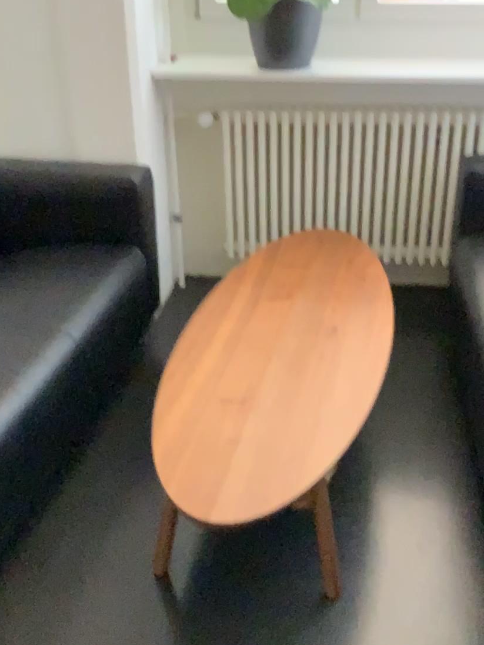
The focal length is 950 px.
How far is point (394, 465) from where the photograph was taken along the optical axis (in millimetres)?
2742

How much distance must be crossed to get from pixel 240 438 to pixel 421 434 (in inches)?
39.1

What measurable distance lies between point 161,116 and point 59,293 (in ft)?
3.38

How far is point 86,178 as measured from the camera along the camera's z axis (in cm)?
326

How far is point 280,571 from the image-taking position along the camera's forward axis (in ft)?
7.62

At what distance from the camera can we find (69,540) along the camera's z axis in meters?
2.49

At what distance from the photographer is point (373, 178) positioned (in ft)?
12.4

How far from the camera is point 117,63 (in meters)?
3.42

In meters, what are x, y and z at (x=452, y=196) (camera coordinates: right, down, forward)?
(0.78, -0.47, 3.53)

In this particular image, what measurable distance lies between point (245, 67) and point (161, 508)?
6.37 feet

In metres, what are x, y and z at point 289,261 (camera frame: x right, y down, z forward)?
(0.15, -0.19, 3.06)

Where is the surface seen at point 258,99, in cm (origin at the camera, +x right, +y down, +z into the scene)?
(7, -87, 378)

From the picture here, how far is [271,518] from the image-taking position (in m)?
2.47

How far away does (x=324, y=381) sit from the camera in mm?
2398

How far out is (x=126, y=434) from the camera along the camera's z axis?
3.08 m
